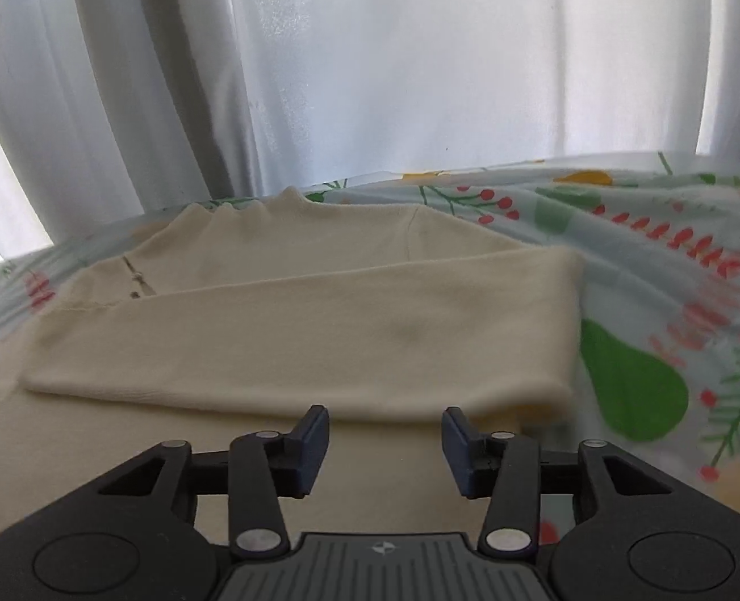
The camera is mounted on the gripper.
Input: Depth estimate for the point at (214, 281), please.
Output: Estimated at 30.7 centimetres.
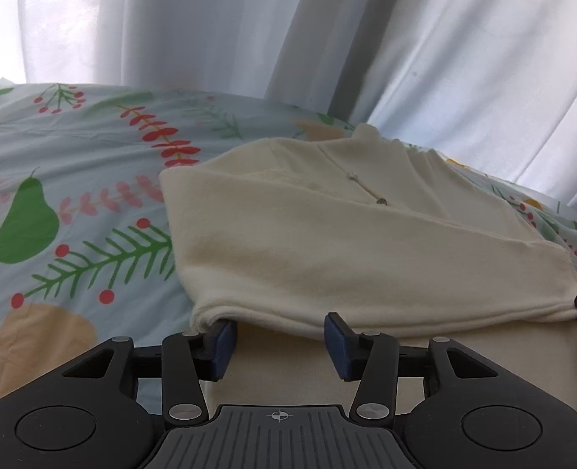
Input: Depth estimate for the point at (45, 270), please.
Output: Estimated at 15.8 centimetres.
